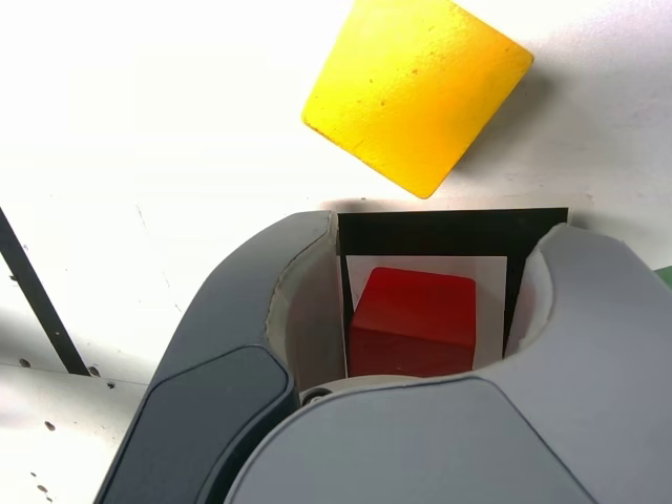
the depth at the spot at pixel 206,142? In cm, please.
approx. 16.3 cm
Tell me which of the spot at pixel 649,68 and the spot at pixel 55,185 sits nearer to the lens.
the spot at pixel 649,68
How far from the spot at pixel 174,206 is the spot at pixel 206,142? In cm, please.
approx. 3.6 cm
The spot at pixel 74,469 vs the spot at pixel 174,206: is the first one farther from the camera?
yes
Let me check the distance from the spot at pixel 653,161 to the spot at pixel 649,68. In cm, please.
approx. 2.7 cm
